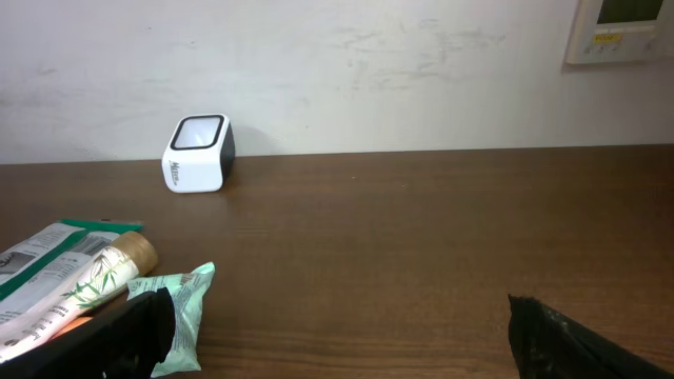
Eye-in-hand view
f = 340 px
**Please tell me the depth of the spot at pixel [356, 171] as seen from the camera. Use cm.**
57.2 cm, roughly.

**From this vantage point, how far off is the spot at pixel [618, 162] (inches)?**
I'd estimate 21.5 in.

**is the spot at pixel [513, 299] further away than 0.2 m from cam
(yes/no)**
Yes

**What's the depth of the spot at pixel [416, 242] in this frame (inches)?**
It's roughly 15.6 in from the lens.

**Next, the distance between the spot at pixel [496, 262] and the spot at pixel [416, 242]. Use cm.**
Approximately 8.6 cm.

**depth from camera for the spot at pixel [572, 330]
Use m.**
Around 0.072 m.

